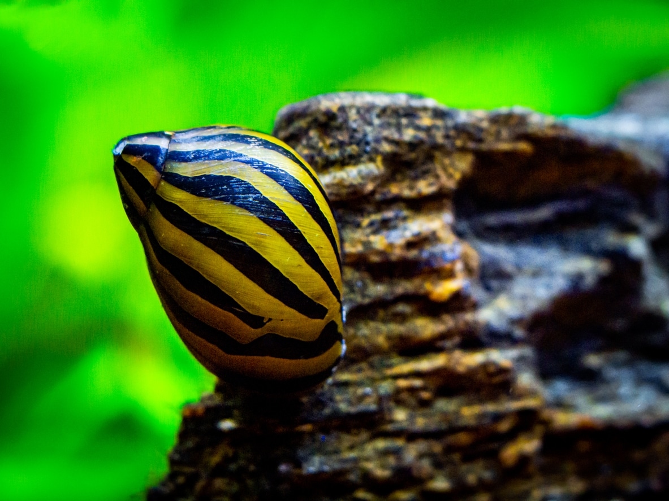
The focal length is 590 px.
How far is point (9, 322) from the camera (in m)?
0.056
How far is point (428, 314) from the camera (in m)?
0.057
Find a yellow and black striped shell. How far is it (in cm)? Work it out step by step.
Pixel: (238, 252)
Endpoints: (172, 134), (314, 384)
Apparent span = √((314 - 172)² + (384 - 134)²) = 288 px
Actual span ≈ 2.1 cm
Distance from the camera = focal length × actual span / apparent span = 590 × 2.1 / 288 = 4.3 cm
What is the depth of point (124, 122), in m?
0.061
